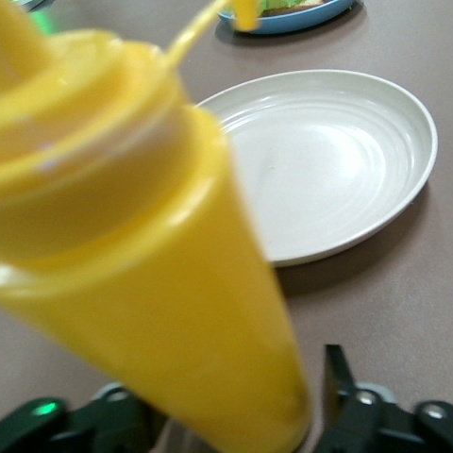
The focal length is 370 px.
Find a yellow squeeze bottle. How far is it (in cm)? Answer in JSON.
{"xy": [114, 238], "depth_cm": 5.6}
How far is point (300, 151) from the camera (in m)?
0.27
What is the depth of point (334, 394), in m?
0.12
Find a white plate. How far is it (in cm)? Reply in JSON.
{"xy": [335, 146], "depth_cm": 26.5}
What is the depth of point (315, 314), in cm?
18.6
